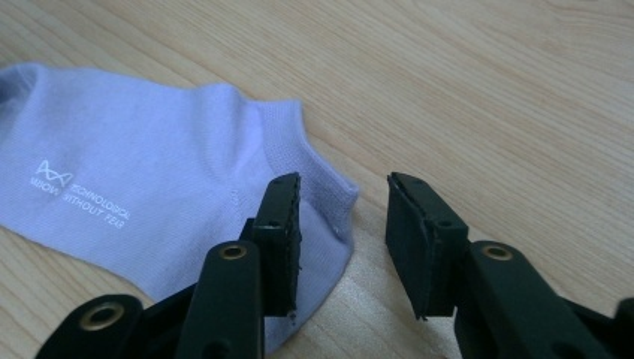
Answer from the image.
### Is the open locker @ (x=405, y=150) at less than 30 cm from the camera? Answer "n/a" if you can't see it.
n/a

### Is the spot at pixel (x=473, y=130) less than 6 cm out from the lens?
no

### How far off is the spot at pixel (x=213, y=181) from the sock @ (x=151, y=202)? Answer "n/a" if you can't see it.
2.5 cm

